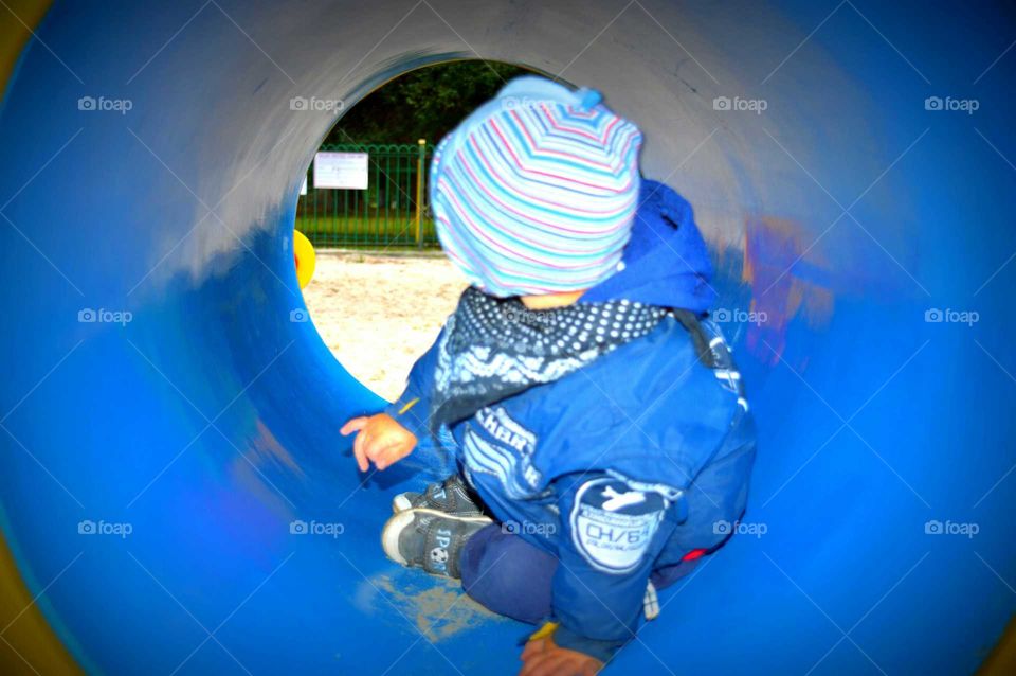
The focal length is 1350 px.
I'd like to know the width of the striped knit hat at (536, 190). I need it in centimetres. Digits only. 16.5
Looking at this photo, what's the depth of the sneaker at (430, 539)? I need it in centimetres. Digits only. 136.3
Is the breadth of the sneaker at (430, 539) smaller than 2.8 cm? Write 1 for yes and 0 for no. 0
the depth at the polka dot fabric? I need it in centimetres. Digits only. 108.6
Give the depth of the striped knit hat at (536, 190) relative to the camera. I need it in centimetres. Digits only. 97.2
